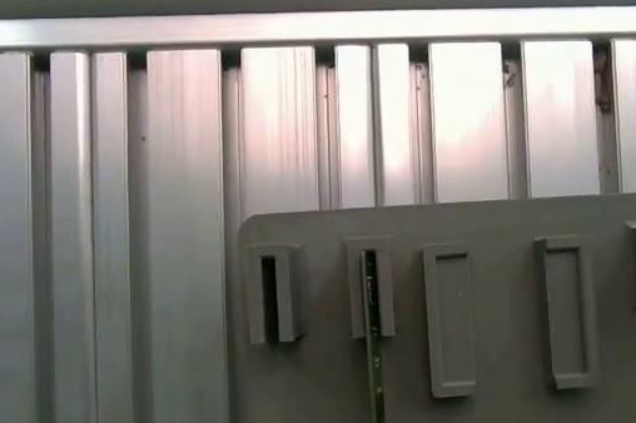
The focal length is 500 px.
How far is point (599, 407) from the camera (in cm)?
19.8
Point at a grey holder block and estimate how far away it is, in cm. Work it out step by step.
Pixel: (566, 283)
Edge pixels: (562, 237), (574, 388)
Span in the image = √((574 - 562)² + (388 - 237)²) = 151 px
True span ≈ 5.8 cm
Depth = focal length · true span / span in the image = 500 · 5.8 / 151 = 19.2 cm
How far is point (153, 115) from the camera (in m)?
0.207
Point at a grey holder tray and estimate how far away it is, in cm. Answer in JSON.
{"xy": [538, 346], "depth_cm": 19.7}
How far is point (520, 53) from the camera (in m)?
0.213
